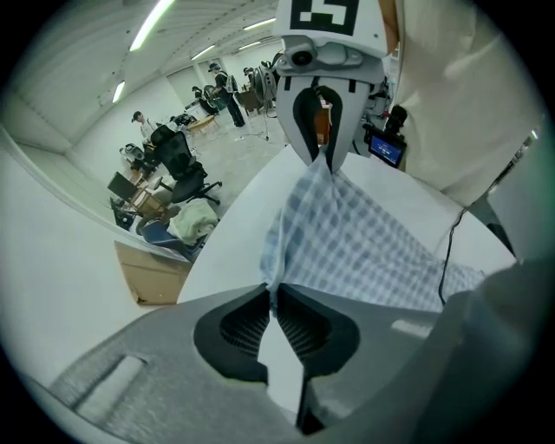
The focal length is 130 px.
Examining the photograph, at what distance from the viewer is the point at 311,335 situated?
0.063m

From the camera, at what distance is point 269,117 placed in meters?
2.864

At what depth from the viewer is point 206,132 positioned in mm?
3393

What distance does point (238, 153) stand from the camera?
224.2cm

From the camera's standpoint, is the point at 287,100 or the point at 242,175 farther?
the point at 242,175

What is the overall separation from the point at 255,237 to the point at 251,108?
4.476m

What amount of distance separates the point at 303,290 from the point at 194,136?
5.166 meters

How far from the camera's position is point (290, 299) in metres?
0.086

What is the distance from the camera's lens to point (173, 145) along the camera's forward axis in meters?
1.273

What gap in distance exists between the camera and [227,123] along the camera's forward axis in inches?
130.74

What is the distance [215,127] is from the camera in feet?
11.098

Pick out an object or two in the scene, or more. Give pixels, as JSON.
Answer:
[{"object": "pants", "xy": [365, 246]}]

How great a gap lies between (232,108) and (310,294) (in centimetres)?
399.3

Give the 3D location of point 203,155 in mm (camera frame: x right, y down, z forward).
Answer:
(-1623, -1472, 2596)

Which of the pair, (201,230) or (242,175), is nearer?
(201,230)

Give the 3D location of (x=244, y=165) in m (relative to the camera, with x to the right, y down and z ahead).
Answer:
(-0.499, -0.899, 2.019)

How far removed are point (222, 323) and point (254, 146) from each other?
2.637 m

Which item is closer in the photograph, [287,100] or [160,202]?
[287,100]
